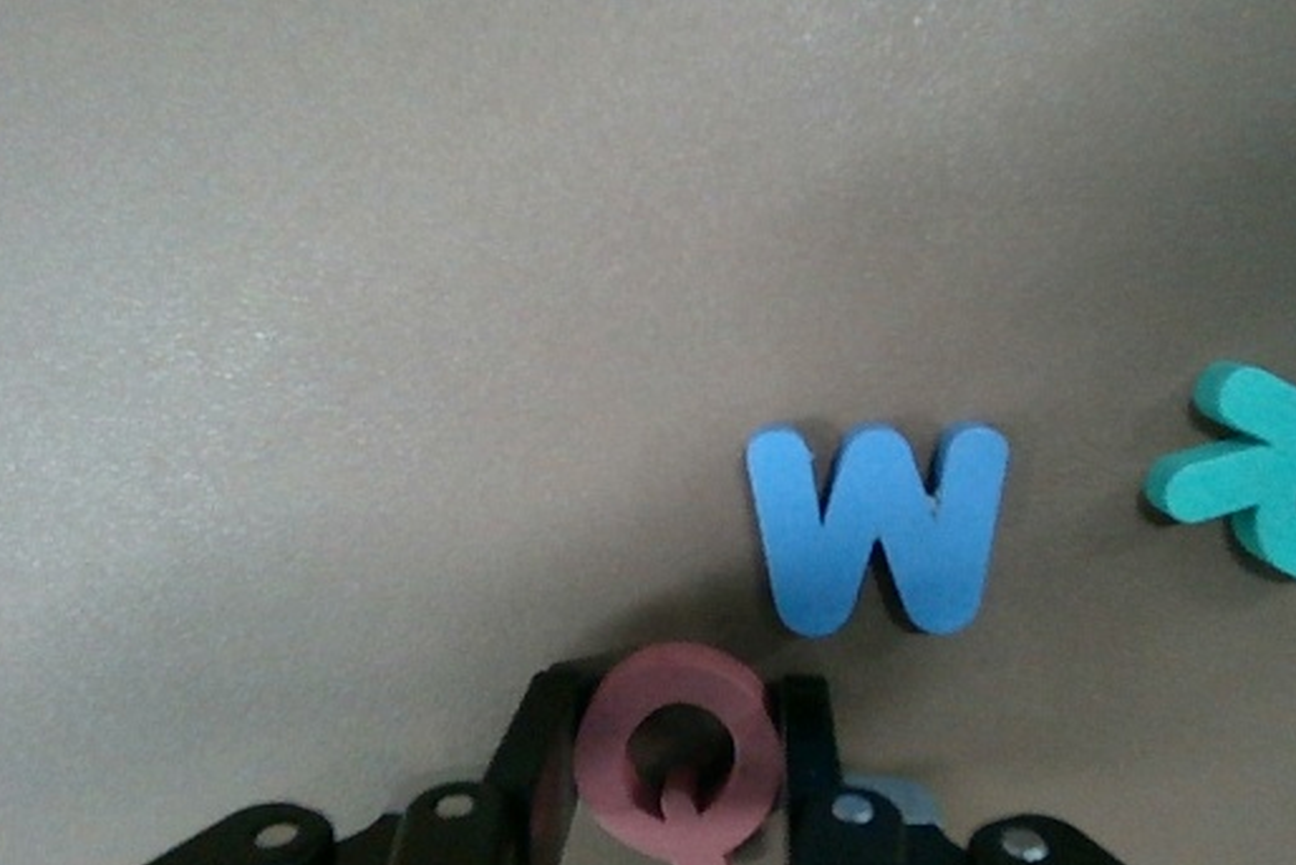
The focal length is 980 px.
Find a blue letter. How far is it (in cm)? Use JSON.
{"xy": [936, 538], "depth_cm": 14.4}
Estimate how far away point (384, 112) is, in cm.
14.6
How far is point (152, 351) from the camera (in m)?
0.150
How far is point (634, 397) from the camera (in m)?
0.150
